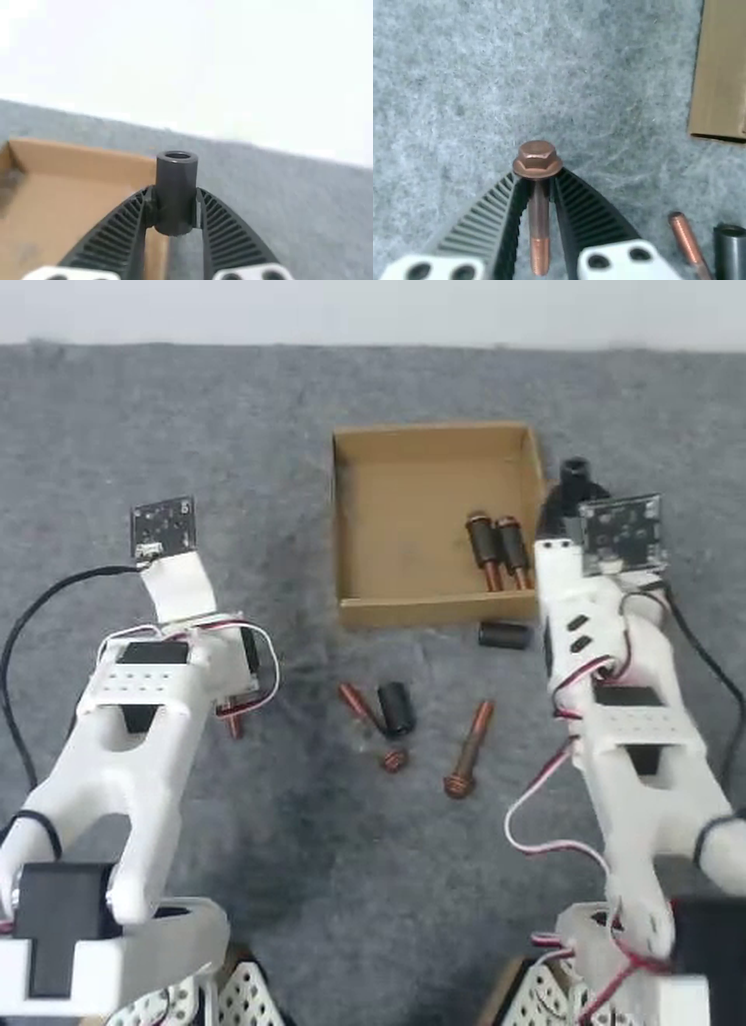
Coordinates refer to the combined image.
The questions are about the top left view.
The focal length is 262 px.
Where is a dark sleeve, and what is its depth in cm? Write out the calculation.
Position in the image: (177, 181)
Endpoints: (155, 193), (196, 193)
Apparent size = 196 − 155 = 41 px
Physical size ≈ 1.8 cm
Distance from the camera = focal length × physical size / apparent size = 262 × 1.8 / 41 = 11.5 cm
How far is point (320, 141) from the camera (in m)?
0.427
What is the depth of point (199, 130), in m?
0.419
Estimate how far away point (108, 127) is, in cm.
38.4
